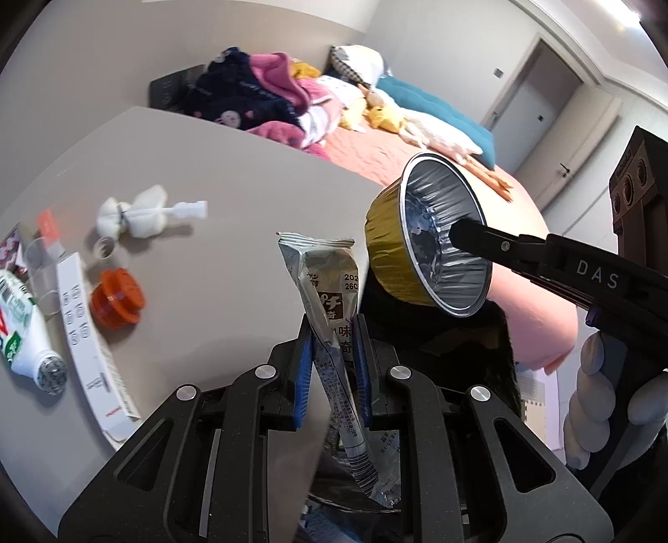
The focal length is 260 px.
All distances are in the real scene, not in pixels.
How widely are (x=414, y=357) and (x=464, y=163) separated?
1.30 meters

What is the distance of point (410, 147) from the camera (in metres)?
1.20

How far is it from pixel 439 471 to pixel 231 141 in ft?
1.26

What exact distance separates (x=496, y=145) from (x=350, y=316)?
4375 mm

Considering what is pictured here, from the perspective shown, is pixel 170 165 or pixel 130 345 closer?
pixel 130 345

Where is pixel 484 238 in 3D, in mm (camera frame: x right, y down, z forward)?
(83, -15, 127)

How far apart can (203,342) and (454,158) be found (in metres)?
1.57

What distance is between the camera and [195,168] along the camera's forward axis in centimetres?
25.8

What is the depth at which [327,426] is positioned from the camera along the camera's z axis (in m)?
0.16

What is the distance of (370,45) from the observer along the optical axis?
1878mm

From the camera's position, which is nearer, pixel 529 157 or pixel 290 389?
pixel 290 389

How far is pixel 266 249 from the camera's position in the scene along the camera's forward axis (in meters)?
0.23

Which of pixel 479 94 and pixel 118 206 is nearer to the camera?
pixel 118 206

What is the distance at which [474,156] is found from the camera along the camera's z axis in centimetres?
149.5

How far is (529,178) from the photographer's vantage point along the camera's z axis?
2.32m

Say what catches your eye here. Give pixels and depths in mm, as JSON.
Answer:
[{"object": "gold-sided foil cup", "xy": [426, 234], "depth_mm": 148}, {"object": "silver snack wrapper", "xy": [330, 301], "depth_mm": 106}]

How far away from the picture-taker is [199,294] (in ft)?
0.60

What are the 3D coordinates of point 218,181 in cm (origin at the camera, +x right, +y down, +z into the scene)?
(-13.2, -9.5, 25.8)
